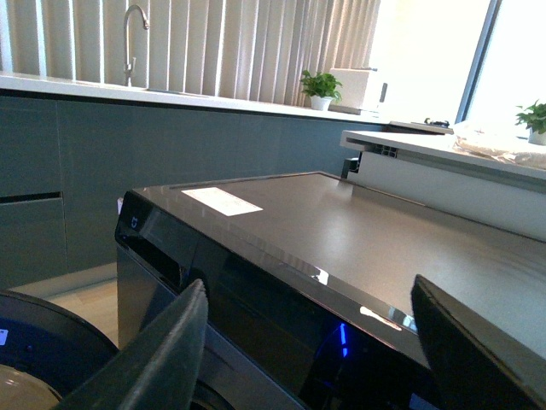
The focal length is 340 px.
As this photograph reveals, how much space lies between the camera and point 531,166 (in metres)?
0.651

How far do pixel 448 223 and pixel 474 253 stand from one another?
140 millimetres

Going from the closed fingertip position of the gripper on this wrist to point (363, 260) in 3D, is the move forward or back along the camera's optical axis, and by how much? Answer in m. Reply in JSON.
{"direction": "forward", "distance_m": 0.326}

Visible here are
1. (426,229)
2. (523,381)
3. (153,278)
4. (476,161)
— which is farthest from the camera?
(476,161)

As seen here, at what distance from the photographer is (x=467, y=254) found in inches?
19.85

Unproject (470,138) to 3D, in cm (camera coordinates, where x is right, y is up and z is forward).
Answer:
(46.6, 16.6, 79.7)

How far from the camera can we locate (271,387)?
34.2cm

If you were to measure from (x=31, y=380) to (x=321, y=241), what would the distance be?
489 millimetres

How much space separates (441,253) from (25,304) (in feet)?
2.001

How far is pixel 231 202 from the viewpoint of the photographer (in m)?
0.554

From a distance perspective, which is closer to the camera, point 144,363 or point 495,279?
point 144,363

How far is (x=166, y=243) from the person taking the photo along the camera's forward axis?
1.515 feet

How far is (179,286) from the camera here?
442 millimetres

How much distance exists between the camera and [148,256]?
0.492m

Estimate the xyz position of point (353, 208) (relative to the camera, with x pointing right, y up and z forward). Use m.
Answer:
(0.152, 0.000, 0.642)

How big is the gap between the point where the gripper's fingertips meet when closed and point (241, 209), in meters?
0.431

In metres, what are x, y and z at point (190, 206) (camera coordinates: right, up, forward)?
(-0.121, 0.004, 0.497)

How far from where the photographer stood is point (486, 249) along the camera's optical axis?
1.768 feet

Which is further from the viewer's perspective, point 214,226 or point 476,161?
point 476,161

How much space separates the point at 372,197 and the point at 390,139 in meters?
0.176

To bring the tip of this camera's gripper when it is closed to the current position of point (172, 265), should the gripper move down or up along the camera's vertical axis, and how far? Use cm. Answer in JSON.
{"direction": "down", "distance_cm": 5.2}

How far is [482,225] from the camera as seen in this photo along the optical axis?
66.2 cm

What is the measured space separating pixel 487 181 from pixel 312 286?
1.845 ft

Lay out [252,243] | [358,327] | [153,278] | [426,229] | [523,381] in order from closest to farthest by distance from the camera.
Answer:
[523,381]
[358,327]
[252,243]
[153,278]
[426,229]

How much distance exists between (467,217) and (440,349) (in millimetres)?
736

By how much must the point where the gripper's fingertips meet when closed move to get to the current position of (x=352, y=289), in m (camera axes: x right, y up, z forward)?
(0.070, -0.057, 0.233)

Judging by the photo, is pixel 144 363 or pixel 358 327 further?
pixel 358 327
